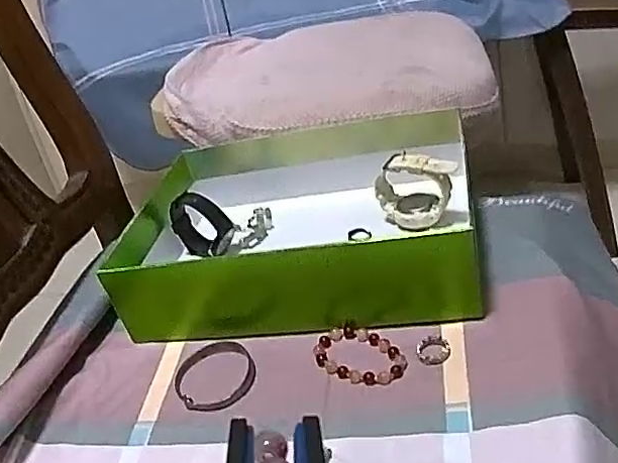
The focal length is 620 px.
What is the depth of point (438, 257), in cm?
38.6
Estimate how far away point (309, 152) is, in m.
0.58
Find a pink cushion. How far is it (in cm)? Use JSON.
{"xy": [356, 70], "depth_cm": 65.9}
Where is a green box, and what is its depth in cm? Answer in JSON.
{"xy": [396, 278], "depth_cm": 40.3}
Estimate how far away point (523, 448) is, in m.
0.32
